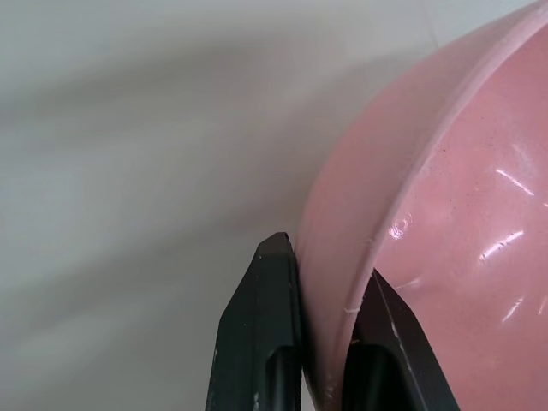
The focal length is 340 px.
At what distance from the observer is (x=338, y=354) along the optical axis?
60mm

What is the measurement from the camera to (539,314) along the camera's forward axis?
0.146m

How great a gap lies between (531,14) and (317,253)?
54 millimetres

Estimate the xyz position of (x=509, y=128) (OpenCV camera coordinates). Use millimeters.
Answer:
(89, -29, 124)

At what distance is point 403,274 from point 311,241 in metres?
0.075

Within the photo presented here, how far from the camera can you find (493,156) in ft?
0.428

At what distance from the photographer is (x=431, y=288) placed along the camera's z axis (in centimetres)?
13.7

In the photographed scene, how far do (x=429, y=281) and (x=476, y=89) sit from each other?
102 mm

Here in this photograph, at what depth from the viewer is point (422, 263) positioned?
13.3cm

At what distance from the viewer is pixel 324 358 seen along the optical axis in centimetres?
6.2

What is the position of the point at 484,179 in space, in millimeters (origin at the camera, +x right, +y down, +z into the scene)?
(86, -10, 134)

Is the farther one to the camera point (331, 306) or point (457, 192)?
point (457, 192)

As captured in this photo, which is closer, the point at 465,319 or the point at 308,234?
the point at 308,234

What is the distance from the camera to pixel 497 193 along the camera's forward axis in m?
0.138

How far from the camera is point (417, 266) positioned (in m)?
0.133

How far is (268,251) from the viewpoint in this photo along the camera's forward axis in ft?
0.248

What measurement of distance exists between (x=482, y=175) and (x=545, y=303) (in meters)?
0.067

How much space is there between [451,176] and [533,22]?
80mm

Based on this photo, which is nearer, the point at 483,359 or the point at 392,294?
the point at 392,294

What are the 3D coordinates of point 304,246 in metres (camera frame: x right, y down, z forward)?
(0.008, 0.009, 0.073)

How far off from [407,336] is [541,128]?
0.111 meters
